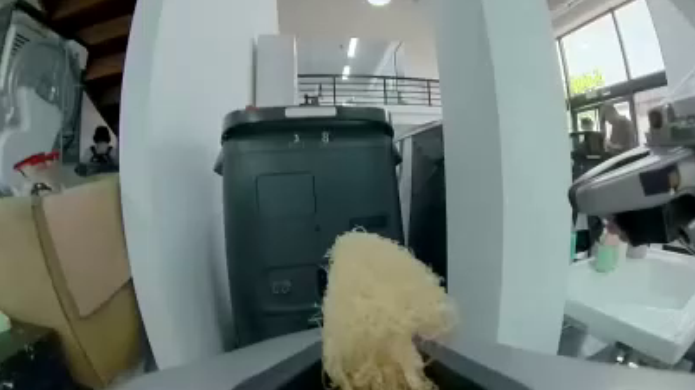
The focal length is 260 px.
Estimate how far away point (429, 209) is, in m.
1.07
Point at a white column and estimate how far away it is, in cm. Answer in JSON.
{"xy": [509, 171], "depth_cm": 47.4}
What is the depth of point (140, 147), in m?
0.52
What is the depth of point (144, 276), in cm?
53.1
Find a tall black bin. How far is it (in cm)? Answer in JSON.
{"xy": [308, 175], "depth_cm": 69.7}
